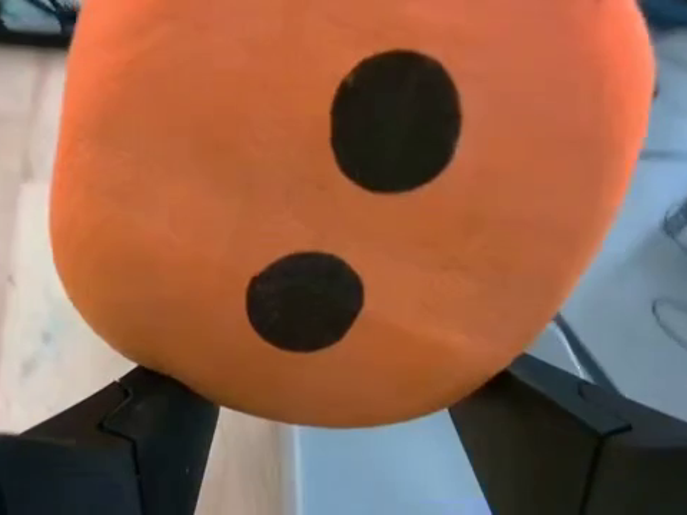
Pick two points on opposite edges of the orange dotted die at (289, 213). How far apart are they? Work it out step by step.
Real span ~ 7.8 cm
Endpoints: (52, 213), (614, 213)
Span in pixels = 614 - 52 = 562 px
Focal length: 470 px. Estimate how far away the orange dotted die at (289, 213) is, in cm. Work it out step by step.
Depth = focal length * real span / span in pixels = 470 * 7.8 / 562 = 6.5 cm
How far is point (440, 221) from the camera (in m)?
0.063
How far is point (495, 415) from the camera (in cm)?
7.9
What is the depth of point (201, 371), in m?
0.075
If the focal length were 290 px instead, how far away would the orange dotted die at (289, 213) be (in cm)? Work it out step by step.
Depth = focal length * real span / span in pixels = 290 * 7.8 / 562 = 4.0 cm
